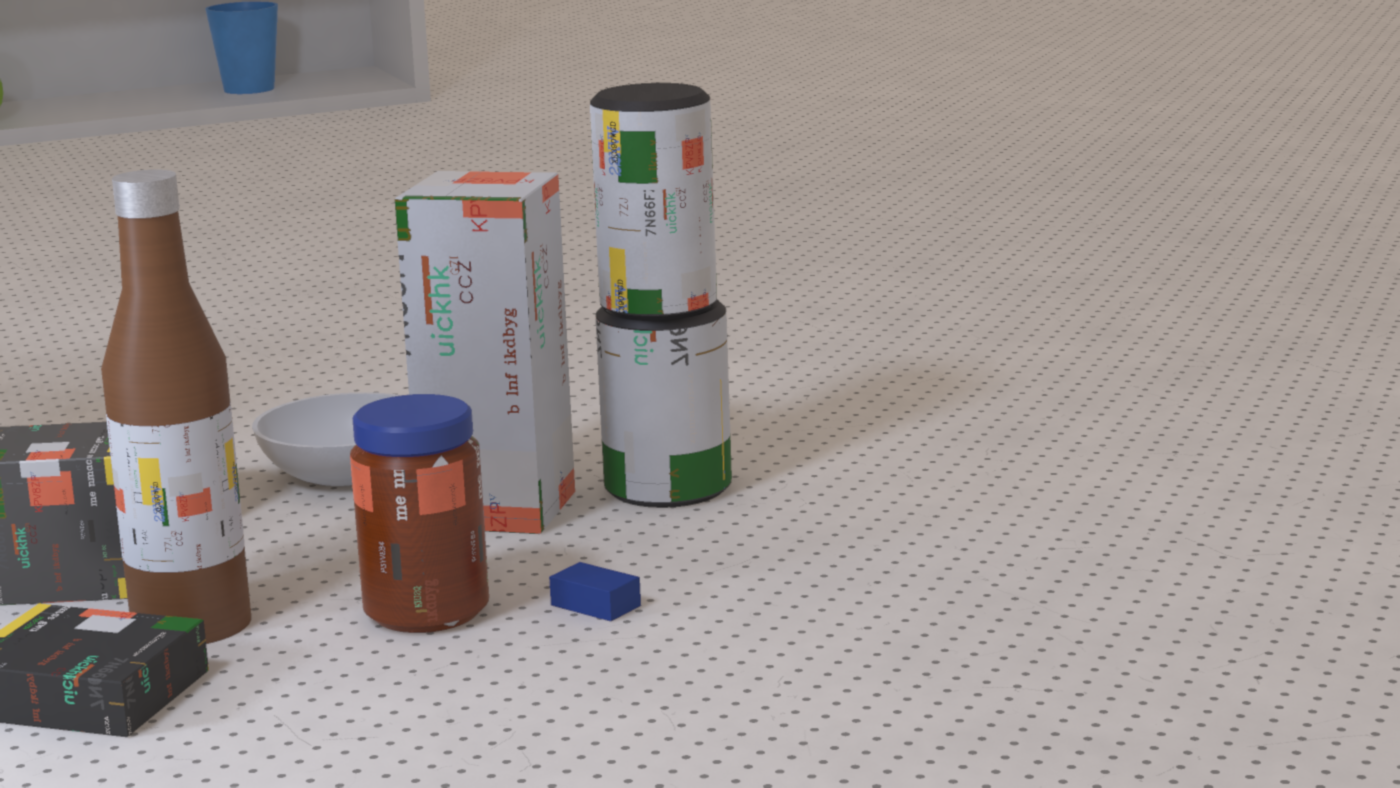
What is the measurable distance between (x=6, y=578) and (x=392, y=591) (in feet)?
0.710

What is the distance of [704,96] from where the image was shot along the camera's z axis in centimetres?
129.3

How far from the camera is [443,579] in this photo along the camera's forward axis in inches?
46.09

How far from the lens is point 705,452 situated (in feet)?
4.389

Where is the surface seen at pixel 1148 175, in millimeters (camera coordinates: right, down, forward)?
(402, -196, 2130)

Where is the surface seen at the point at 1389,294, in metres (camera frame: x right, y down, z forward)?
(0.499, -0.072, 1.721)

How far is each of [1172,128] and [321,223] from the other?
843 mm

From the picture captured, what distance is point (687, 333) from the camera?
4.305 ft

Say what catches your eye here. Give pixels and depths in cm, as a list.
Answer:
- jar (419, 513): 115.7 cm
- block (595, 591): 118.8 cm

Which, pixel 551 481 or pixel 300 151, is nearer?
pixel 551 481

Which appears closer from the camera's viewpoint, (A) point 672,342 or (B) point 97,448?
(B) point 97,448

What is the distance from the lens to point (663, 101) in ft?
4.180

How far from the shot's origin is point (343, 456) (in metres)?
1.364

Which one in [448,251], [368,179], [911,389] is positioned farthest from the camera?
[368,179]

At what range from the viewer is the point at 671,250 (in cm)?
129.5

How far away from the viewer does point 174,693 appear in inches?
43.89

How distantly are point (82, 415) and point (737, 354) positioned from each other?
0.438 m

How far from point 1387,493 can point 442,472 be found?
536mm
